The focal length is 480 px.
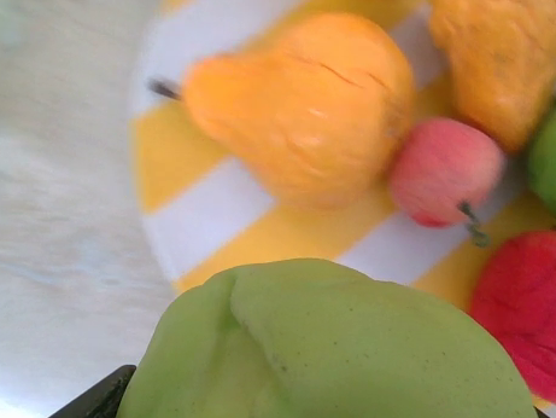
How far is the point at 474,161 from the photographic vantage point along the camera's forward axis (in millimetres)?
171

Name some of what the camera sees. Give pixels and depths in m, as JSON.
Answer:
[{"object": "clamped green fruit", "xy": [325, 404], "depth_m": 0.066}]

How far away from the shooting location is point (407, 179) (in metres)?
0.18

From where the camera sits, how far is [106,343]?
0.671ft

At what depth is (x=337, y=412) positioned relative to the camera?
65mm

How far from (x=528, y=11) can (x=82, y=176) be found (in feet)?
0.61

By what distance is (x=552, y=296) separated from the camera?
153 millimetres

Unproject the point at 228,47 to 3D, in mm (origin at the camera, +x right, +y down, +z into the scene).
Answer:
(-21, -70, 211)

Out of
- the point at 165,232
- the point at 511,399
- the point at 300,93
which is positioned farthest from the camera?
the point at 165,232

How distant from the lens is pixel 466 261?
0.672 ft

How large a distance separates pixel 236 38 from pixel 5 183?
120mm

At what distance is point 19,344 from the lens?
0.20 metres

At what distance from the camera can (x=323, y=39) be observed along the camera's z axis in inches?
5.96

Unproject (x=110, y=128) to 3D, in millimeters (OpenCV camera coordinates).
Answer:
(-74, -35, 215)

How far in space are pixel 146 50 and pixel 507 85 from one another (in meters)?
0.15

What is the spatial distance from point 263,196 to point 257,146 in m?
0.05

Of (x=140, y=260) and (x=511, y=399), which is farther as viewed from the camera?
(x=140, y=260)

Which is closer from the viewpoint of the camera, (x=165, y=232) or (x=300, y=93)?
(x=300, y=93)
